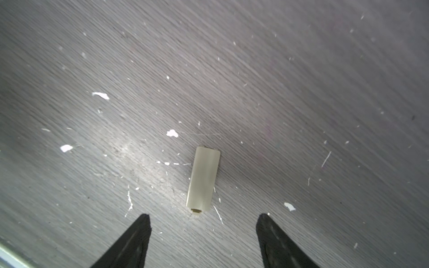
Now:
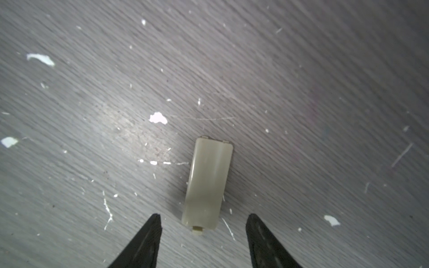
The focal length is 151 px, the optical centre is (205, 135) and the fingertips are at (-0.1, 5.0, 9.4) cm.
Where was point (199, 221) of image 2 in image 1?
[197, 206]
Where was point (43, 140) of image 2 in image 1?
[91, 147]
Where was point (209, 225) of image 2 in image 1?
[203, 209]
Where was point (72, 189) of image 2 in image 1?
[105, 183]
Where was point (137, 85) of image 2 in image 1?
[161, 112]
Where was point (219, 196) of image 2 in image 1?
[211, 188]
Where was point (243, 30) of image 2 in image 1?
[225, 84]
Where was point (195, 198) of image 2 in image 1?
[194, 189]
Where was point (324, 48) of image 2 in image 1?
[271, 95]
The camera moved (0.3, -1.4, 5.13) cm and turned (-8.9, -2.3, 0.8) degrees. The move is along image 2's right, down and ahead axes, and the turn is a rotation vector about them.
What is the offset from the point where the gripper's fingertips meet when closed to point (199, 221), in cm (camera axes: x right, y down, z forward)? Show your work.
Same point in image 1: (197, 206)
Lens distortion: small
With the camera's turn undone = (197, 206) rotated by (8.9, 2.3, -0.8) degrees = (204, 179)
Shift in y = 179 - 221 = -42 px
Pixels from centre = 179 - 135 = 44 px
Depth = (focal length * move down - pixels from centre * move ahead) / shift = (151 * (-1.4) - 44 * 5.13) / (-42) = (-211.4 - 225.72) / (-42) = -437.12 / (-42) = 10.4 cm
Right of the camera ≈ -0.4 cm
Down from the camera ≈ 5.6 cm
From the fingertips = (right, down, depth) - fingertips = (-0.4, 5.6, 10.4) - (-0.1, 5.0, 9.4) = (-0.3, 0.6, 1.0) cm
Between the fingers? maybe
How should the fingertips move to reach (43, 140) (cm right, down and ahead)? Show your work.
Same point in image 1: (91, 147)
Lens distortion: small
With the camera's turn undone = (91, 147) rotated by (8.9, 2.3, -0.8) degrees = (100, 125)
Shift in x = 100 - 43 = 57 px
Pixels from centre = 100 - 205 = -105 px
Depth = (focal length * move right - pixels from centre * move ahead) / shift = (151 * 0.3 - (-105) * 5.13) / 57 = (45.3 - (-538.65)) / 57 = 583.95 / 57 = 10.2 cm
Right of the camera = (x - centre x) * depth / focal length = (43 - 205) * 10.2 / 151 = -10.9 cm
Down from the camera = (y - centre y) * depth / focal length = (140 - 135) * 10.2 / 151 = 0.3 cm
From the fingertips = (right, down, depth) - fingertips = (-10.9, 0.3, 10.2) - (-0.1, 5.0, 9.4) = (-10.8, -4.7, 0.8) cm
Between the fingers? no
